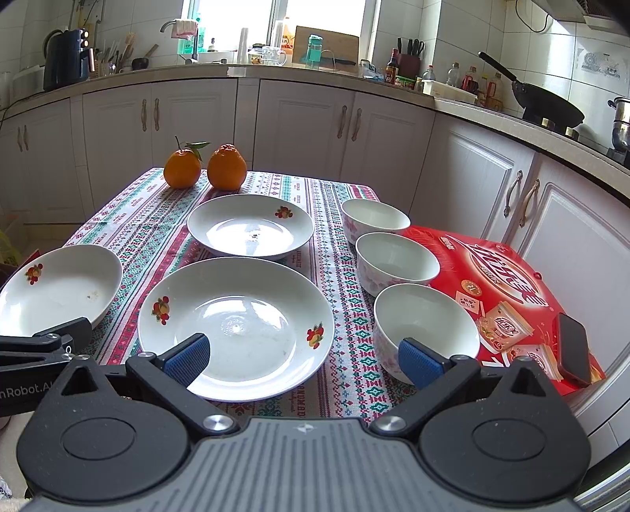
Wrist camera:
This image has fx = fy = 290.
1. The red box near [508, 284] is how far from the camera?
approximately 448 millimetres
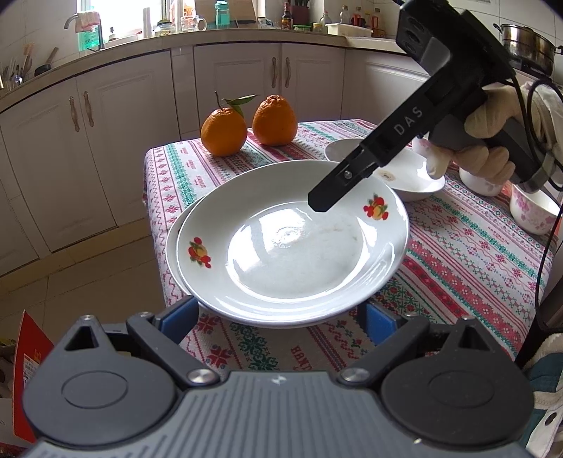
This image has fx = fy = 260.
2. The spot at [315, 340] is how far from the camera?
approximately 170 millimetres
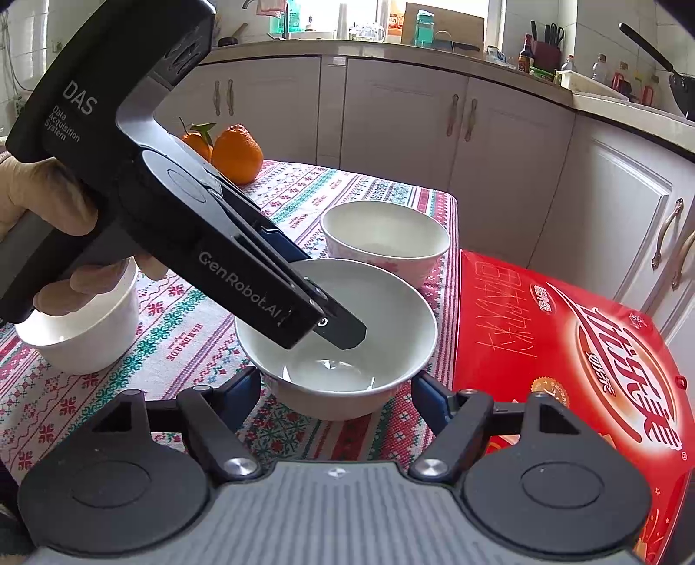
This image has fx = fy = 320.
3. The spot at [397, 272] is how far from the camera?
approximately 237 millimetres
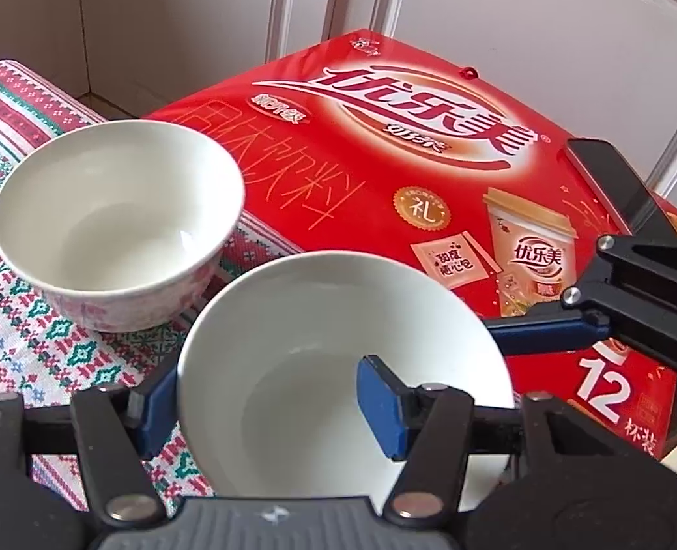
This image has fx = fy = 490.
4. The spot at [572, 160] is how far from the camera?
approximately 406 millimetres
